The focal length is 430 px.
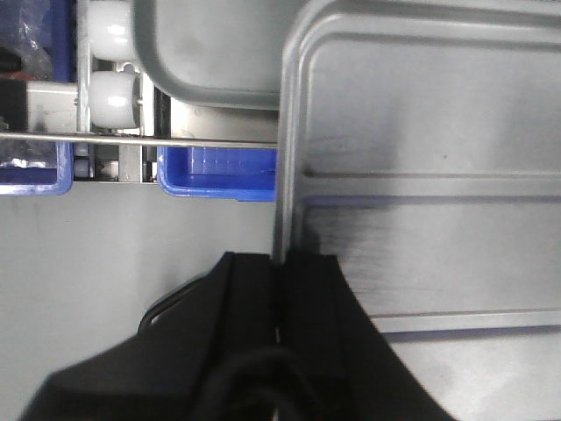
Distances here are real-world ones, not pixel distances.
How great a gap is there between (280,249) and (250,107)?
0.13 metres

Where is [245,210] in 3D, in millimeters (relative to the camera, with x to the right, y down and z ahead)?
(-56, 46, 1001)

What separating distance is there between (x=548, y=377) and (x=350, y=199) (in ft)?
0.36

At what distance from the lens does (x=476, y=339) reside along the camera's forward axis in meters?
0.16

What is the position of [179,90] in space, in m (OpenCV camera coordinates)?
(-0.049, -0.054, 0.236)

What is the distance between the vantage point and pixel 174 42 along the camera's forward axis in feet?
0.77

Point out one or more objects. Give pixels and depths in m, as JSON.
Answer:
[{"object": "tray", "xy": [422, 132], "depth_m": 0.135}]

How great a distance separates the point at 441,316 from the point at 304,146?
78mm

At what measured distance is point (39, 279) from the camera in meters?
0.97

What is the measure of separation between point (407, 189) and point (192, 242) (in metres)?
0.89

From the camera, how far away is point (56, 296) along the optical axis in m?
0.98

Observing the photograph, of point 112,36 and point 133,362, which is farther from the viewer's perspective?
point 112,36

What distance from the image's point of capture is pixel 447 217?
0.14m

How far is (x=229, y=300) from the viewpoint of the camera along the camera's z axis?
0.10m

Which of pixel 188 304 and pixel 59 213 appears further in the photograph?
pixel 59 213

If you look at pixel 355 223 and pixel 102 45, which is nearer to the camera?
pixel 355 223

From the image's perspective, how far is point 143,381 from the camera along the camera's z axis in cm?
6.2

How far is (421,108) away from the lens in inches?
5.24
